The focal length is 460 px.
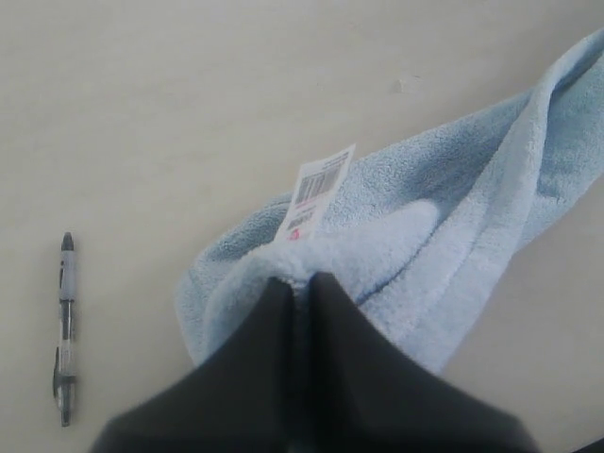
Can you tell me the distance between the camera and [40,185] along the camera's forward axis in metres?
0.406

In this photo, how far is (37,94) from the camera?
0.446m

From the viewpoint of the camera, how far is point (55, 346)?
0.347 metres

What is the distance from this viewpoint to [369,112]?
0.403 meters

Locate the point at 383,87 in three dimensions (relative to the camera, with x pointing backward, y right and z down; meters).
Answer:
(-0.412, 0.074, -0.105)

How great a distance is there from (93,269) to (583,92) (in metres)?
0.387

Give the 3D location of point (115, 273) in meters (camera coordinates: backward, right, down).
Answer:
(-0.366, -0.145, 0.053)

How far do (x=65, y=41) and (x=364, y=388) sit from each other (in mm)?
508

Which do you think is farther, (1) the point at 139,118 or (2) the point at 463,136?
(1) the point at 139,118

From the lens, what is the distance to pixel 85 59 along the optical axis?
0.457 m

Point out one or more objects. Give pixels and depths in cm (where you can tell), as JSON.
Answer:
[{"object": "pen", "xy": [65, 326], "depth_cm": 34.9}, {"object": "light-blue towel", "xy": [444, 227]}, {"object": "beige table", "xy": [190, 113], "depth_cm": 42.1}]

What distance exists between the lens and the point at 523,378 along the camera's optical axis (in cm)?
30.8

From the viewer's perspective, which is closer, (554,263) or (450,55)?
(554,263)

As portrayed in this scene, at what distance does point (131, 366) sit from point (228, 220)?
0.418 ft

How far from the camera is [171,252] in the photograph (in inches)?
14.51

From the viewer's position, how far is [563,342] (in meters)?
0.315

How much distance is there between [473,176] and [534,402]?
0.512 feet

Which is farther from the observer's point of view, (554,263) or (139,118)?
(139,118)
